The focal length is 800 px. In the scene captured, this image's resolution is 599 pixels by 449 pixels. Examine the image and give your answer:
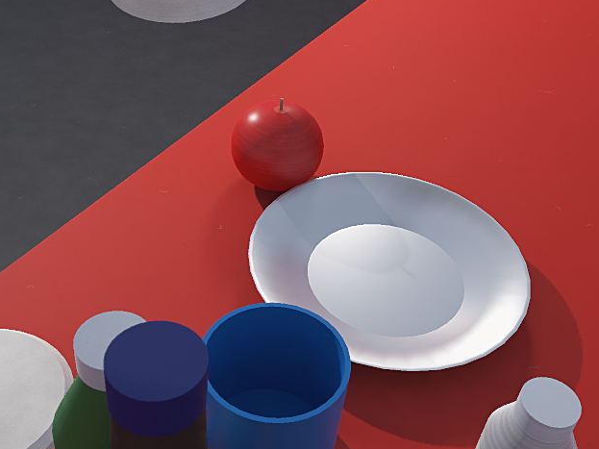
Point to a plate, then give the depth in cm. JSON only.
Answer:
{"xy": [393, 268], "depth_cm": 60.4}

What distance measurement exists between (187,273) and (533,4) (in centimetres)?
64.5

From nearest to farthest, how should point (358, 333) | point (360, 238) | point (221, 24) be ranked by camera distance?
point (358, 333) → point (360, 238) → point (221, 24)

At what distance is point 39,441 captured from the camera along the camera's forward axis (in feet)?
1.487

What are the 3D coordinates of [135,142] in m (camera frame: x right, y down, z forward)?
(-0.378, -0.188, 1.856)

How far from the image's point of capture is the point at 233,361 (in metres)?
0.480

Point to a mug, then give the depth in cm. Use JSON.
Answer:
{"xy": [275, 382], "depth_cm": 50.5}

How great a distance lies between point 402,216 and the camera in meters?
0.646

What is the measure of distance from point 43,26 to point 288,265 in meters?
1.859

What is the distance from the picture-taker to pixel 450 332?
21.88 inches

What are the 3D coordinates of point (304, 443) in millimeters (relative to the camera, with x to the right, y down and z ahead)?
(3, 115, 419)

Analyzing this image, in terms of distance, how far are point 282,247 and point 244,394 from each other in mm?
131

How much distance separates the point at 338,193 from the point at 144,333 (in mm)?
418

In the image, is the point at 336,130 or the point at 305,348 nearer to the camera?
the point at 305,348

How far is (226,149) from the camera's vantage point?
70.5 cm

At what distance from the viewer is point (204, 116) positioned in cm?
196.3

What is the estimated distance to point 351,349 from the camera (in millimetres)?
523

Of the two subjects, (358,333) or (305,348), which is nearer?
(305,348)

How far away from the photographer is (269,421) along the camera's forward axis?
40.0 cm
